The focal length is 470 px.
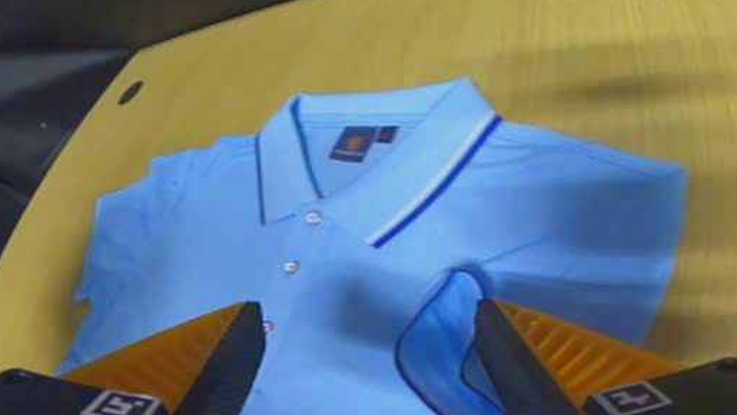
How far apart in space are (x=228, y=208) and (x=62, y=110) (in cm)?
59.6

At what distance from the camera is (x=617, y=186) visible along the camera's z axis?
0.621ft

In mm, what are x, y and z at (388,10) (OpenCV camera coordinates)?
(19, -184, 359)

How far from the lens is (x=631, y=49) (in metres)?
0.224

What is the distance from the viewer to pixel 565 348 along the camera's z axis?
112 millimetres

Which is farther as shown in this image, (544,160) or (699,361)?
(544,160)

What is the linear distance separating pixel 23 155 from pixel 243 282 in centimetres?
72.4

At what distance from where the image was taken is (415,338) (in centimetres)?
19.7

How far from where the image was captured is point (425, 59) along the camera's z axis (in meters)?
0.303

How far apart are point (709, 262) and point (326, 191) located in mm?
204

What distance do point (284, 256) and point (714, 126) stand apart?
239mm

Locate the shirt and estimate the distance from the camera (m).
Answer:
(331, 408), 0.196 m

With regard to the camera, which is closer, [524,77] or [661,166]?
[661,166]

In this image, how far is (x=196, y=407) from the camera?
0.311ft

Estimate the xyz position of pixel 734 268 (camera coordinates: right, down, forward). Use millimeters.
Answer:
(148, 32, 146)

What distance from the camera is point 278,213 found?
279 mm

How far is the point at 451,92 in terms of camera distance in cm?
25.4

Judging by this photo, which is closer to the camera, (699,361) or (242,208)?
(699,361)
